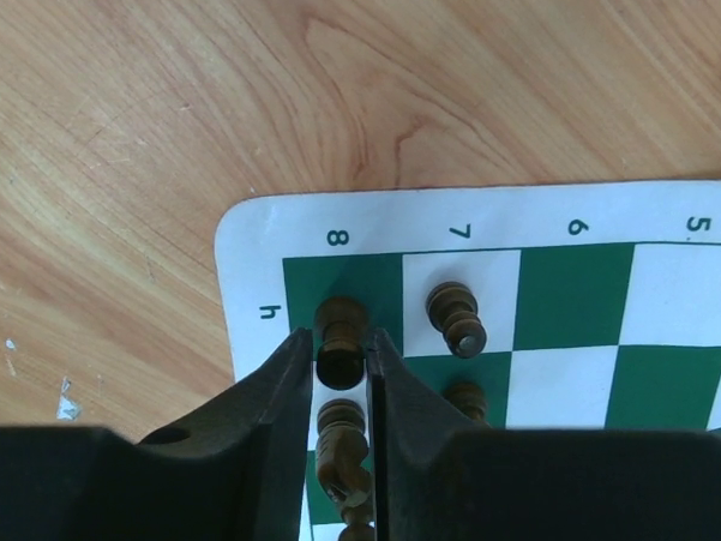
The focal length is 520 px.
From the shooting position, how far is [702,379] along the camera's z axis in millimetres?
184

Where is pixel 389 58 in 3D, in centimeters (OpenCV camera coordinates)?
(0.8, -5.8, 14.0)

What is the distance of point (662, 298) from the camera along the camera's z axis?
17.1 centimetres

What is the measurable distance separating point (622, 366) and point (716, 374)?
36mm

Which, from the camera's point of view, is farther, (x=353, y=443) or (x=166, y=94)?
(x=353, y=443)

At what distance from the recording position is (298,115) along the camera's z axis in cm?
14.5

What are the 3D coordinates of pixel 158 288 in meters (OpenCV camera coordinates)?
(-0.064, 0.006, 0.163)

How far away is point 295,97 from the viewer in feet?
0.47

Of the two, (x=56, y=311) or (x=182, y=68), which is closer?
(x=182, y=68)

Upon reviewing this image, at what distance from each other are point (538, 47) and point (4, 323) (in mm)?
183

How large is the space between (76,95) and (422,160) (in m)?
0.10

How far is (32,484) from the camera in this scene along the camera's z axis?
3.1cm

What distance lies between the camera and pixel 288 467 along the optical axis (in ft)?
0.28

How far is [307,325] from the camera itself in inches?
6.66

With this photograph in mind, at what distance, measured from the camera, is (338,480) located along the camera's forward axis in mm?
156

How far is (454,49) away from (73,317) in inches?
5.60

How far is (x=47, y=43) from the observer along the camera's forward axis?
13.6cm

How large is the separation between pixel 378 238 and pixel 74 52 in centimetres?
9.7

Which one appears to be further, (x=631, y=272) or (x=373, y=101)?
(x=631, y=272)

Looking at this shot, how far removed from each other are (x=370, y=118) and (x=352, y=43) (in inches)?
0.79

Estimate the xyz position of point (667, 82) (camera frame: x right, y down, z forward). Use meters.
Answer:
(0.087, -0.054, 0.146)
